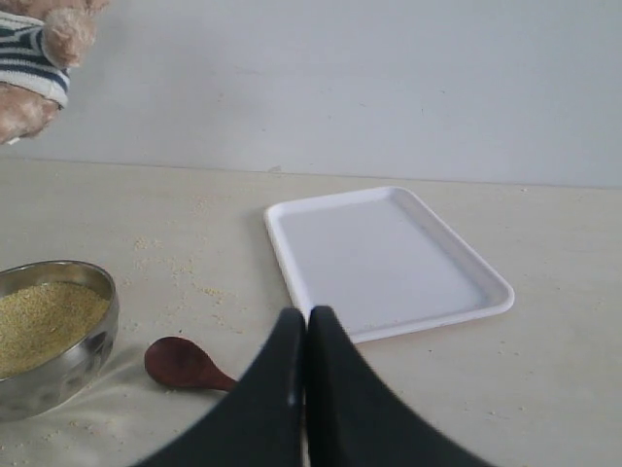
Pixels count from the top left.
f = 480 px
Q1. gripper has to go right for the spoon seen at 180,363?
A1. No.

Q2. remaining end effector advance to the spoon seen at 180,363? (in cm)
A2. 21.1

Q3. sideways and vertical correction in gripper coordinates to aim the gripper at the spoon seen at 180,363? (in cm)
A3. 9.7 left, 16.9 down

